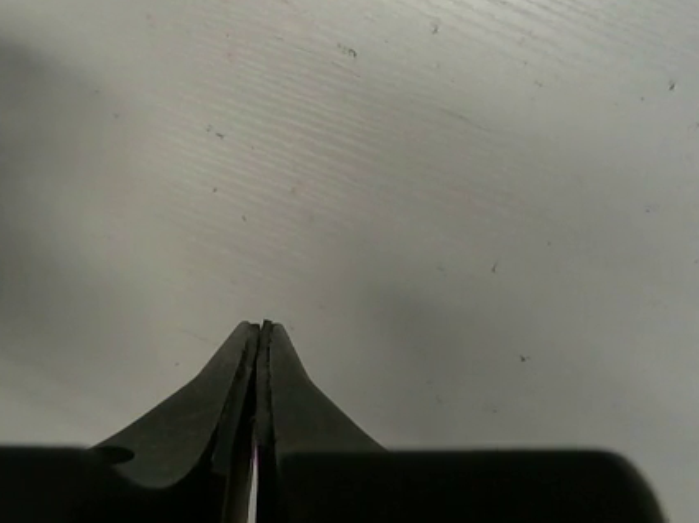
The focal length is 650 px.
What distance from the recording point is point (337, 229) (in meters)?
0.262

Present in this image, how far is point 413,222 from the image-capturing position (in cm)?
25.7

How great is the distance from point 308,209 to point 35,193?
0.409ft

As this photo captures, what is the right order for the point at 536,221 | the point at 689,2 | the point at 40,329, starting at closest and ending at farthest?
the point at 689,2
the point at 536,221
the point at 40,329

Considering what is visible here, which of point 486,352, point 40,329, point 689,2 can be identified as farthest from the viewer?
point 40,329

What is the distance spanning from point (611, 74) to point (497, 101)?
0.038m

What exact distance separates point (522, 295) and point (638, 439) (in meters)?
0.081

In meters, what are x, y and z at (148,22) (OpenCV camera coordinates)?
(-0.078, -0.093, 0.244)

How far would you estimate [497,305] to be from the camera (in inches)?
10.41

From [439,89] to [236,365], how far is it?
0.526ft

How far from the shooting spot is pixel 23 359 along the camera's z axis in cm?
30.9

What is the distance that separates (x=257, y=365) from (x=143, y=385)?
0.210 m

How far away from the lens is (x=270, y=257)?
0.271 meters

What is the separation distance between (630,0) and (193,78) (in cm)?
15.7

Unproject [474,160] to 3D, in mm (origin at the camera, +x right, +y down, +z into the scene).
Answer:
(46, -38, 246)

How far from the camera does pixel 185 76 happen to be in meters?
0.249

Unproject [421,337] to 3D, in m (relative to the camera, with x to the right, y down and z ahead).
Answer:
(0.030, 0.032, 0.274)

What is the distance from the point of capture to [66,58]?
25.3 cm

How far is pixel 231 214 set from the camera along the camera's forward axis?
266mm

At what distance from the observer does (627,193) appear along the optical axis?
24.3 cm

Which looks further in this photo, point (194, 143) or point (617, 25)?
point (194, 143)

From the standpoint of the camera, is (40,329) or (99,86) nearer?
(99,86)
